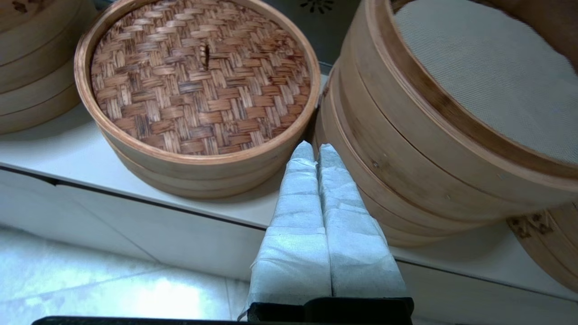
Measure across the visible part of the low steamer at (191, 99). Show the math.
True size ≈ 24.2 cm
Edge pixels: (81, 99), (316, 99)
Size in the image = 316 - 81 = 235 px
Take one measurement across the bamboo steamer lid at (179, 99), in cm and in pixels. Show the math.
True size ≈ 24.2 cm
Edge pixels: (81, 99), (316, 99)
Size in the image = 316 - 81 = 235 px
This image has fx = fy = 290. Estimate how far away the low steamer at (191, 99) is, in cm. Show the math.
Depth = focal length · true size / size in the image = 290 · 24.2 / 235 = 29.9 cm
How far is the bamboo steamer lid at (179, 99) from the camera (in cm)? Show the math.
Depth = focal length · true size / size in the image = 290 · 24.2 / 235 = 29.9 cm
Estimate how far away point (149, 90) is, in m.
0.31
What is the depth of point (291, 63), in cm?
36.9
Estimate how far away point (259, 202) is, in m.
0.38
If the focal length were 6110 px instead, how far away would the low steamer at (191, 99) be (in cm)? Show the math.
Depth = focal length · true size / size in the image = 6110 · 24.2 / 235 = 629.2 cm
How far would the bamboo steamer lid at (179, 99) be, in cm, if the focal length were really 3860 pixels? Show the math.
Depth = focal length · true size / size in the image = 3860 · 24.2 / 235 = 397.5 cm
